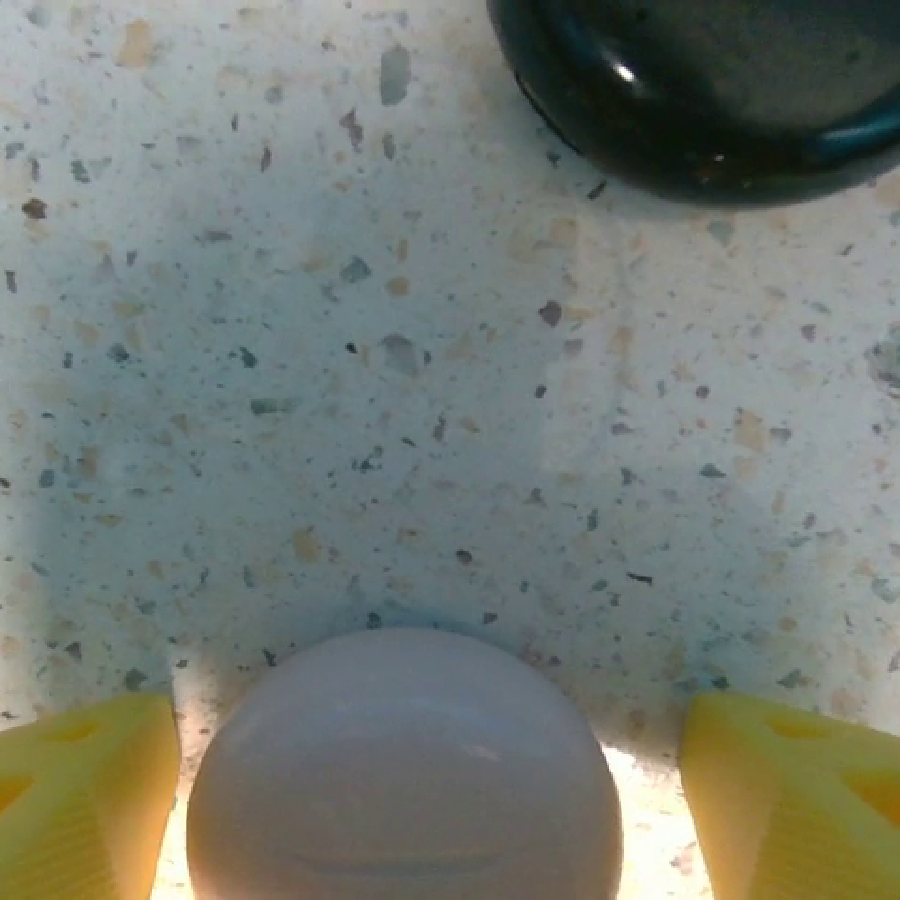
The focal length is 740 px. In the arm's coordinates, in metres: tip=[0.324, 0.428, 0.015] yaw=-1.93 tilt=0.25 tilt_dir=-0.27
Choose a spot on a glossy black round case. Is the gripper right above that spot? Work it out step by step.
Glossy black round case: pixel (752, 85)
Where the gripper would land: (428, 730)
Offset right in the picture ~ 0.027 m
Offset up in the picture ~ 0.070 m
Picture right, in the arm's axes = (cos(yaw), sin(yaw)) = (cos(-1.93), sin(-1.93)) = (-0.352, -0.936)
Picture up, in the arm's axes = (-sin(yaw), cos(yaw)) = (0.936, -0.352)
Move = offset right * picture right + offset up * picture up = 0.027 * (-0.352, -0.936) + 0.070 * (0.936, -0.352) = (0.056, -0.050) m
Goal = tip + move = (0.324, 0.428) + (0.056, -0.050) = (0.380, 0.378) m
Distance to move = sqrt(0.056**2 + (-0.050)**2) = 0.075 m
Lined up (within 0.02 m)? 0.075 >= 0.02, so no
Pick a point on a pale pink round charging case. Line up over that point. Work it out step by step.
Pale pink round charging case: pixel (405, 760)
Where the gripper would land: (428, 730)
Offset right in the picture ~ -0.002 m
Offset up in the picture ~ 0.009 m (as if seen from straight overhead; perspective puts the point's pixel below the landing spot)
Picture right, in the arm's axes = (cos(yaw), sin(yaw)) = (cos(-1.93), sin(-1.93)) = (-0.352, -0.936)
Picture up, in the arm's axes = (-sin(yaw), cos(yaw)) = (0.936, -0.352)
Move = offset right * picture right + offset up * picture up = -0.002 * (-0.352, -0.936) + 0.009 * (0.936, -0.352) = (0.009, -0.001) m
Goal = tip + move = (0.324, 0.428) + (0.009, -0.001) = (0.333, 0.427) m
Distance to move = sqrt(0.009**2 + (-0.001)**2) = 0.009 m
Lined up already (within 0.02 m)? 0.009 < 0.02, so yes
